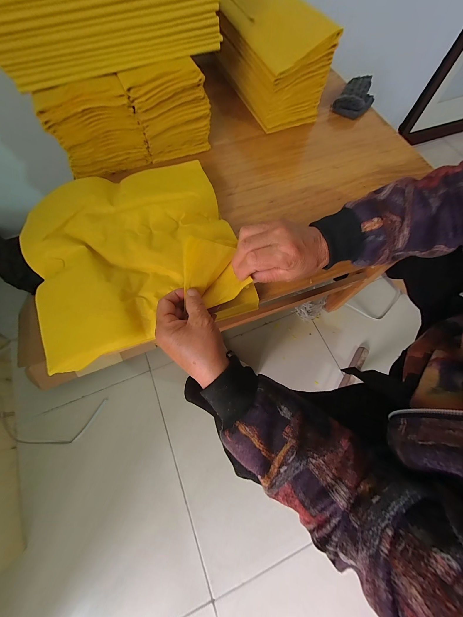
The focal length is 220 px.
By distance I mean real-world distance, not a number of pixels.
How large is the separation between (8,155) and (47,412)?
742 millimetres

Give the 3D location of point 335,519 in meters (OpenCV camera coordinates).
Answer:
(0.095, 0.193, 0.201)

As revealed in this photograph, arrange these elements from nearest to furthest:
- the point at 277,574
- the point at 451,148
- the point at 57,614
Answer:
the point at 57,614
the point at 277,574
the point at 451,148

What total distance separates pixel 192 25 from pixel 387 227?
1.370ft

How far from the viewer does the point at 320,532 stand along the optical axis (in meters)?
0.207

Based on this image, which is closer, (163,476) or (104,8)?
(104,8)

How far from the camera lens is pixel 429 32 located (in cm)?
76.7

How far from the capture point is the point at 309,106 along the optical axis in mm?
459

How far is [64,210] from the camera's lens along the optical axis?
1.078 feet

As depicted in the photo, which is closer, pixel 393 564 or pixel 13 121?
pixel 393 564

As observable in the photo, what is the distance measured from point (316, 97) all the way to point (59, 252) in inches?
22.15

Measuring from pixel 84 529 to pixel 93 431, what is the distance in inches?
9.23

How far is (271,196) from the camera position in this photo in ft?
1.332

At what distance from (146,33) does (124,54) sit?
4.2 cm

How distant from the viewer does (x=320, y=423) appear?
0.810 feet

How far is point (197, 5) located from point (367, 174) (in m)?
0.376

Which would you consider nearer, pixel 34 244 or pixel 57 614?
pixel 34 244

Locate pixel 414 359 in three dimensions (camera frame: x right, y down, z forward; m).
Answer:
(0.260, 0.073, 0.313)

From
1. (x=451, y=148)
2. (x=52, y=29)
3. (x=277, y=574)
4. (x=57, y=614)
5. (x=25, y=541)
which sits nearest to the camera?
(x=52, y=29)

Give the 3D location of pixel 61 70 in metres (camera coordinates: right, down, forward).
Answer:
(-0.248, -0.348, 0.322)

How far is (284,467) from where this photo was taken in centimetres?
21.2

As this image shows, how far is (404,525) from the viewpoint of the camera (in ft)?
0.533

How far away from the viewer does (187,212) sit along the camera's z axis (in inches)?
13.50
